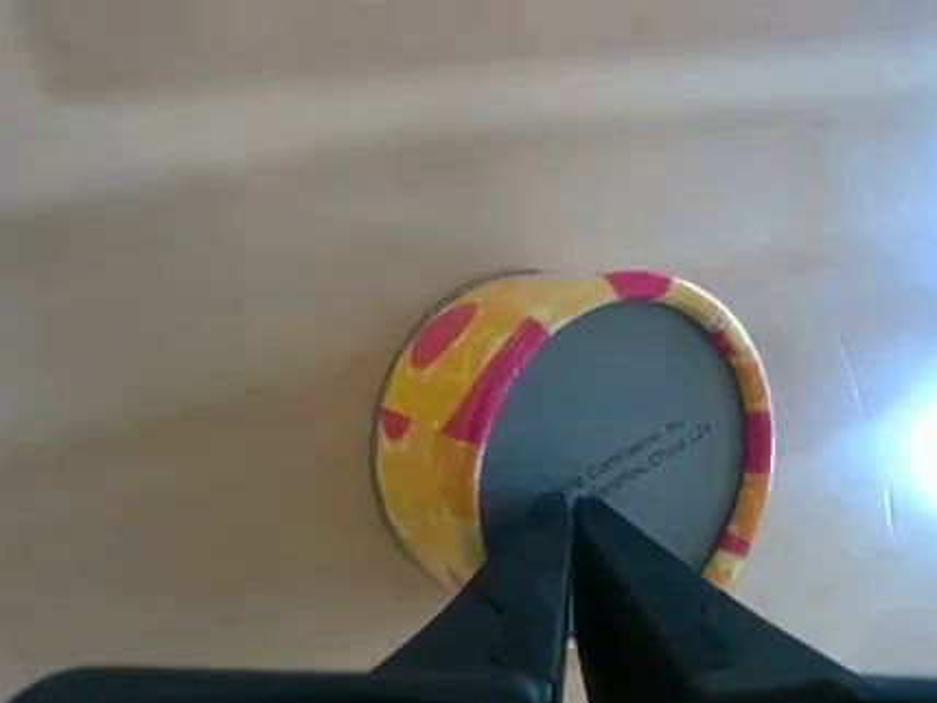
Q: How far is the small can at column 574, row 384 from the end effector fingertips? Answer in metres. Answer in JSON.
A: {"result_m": 0.02}
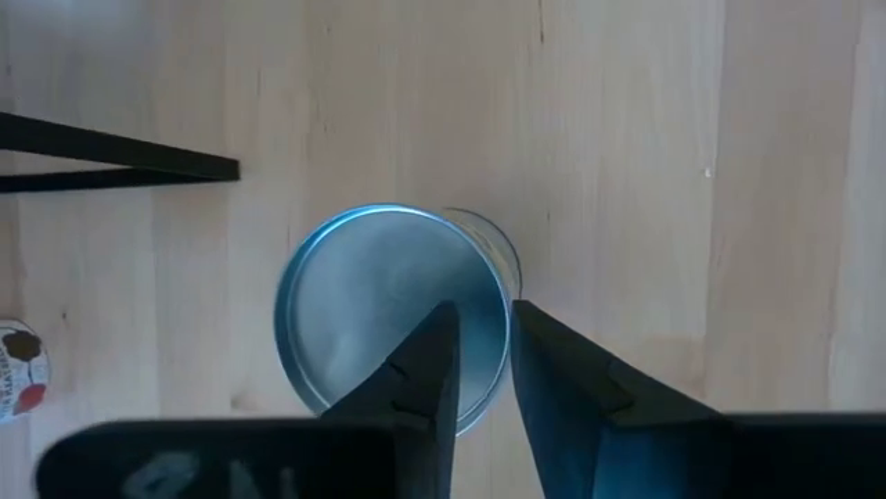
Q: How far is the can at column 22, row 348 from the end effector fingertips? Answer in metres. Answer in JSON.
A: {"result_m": 0.31}
